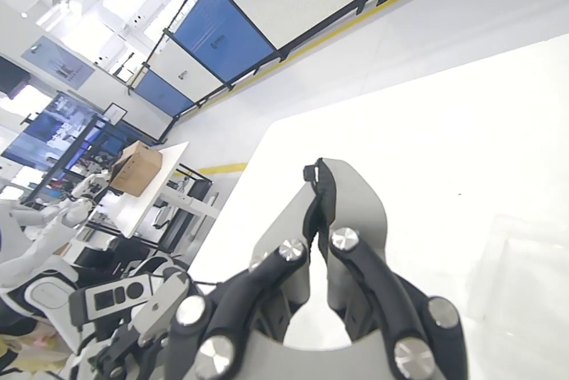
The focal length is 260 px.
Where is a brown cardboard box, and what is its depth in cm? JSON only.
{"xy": [138, 164], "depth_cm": 148.4}
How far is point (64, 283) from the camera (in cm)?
137.4
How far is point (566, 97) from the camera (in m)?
0.278
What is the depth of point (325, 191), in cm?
11.0
